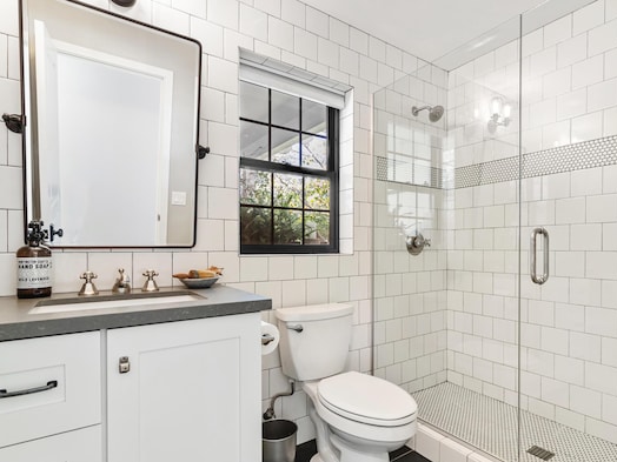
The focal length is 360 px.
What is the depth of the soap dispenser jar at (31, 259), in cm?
124.4
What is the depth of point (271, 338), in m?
1.450
